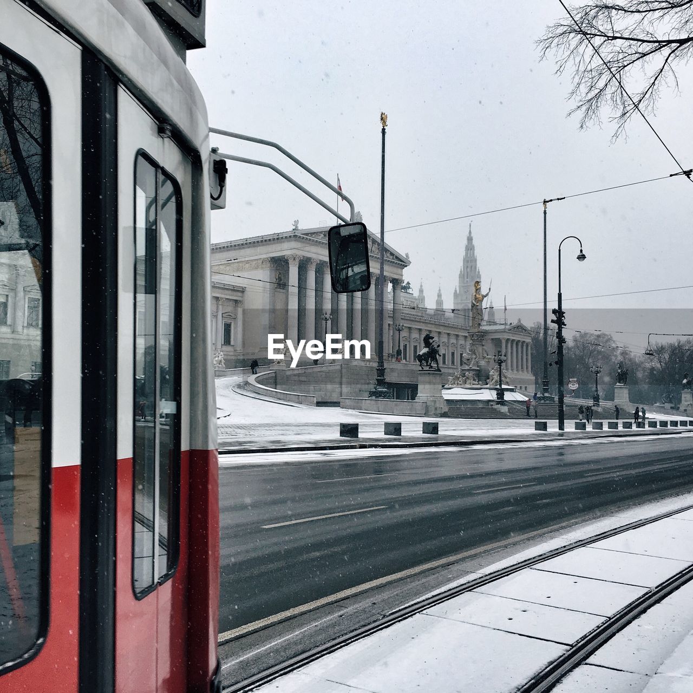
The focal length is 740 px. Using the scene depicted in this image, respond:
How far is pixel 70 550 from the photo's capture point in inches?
68.6

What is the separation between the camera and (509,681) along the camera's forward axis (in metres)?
4.38

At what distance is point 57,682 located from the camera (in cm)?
169

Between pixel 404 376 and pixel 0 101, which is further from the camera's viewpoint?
pixel 404 376

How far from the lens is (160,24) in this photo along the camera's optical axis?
8.95ft

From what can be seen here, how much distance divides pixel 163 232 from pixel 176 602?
48.8 inches

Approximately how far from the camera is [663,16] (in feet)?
27.3

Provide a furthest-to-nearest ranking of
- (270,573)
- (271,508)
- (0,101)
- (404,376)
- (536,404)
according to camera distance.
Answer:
1. (404,376)
2. (536,404)
3. (271,508)
4. (270,573)
5. (0,101)

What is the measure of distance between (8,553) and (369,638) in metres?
3.96

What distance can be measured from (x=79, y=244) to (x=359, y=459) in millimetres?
18403

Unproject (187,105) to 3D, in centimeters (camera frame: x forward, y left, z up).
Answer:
(261, 56, 85)

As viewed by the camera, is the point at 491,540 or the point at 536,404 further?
the point at 536,404

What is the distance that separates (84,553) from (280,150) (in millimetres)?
2765

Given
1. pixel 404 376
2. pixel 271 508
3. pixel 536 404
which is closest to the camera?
pixel 271 508

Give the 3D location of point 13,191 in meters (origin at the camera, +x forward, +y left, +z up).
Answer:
(1.63, 0.73, 0.34)

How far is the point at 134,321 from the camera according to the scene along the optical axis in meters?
2.07

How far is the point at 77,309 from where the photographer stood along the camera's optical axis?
5.84 ft

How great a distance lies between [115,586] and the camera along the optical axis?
1.93m

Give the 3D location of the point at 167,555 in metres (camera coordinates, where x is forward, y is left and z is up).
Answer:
(2.40, 0.58, -0.68)

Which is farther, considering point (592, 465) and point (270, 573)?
point (592, 465)

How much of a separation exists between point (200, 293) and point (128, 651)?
122cm

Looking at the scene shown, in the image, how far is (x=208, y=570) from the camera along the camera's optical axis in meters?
2.68

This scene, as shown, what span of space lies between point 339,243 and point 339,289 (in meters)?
0.31
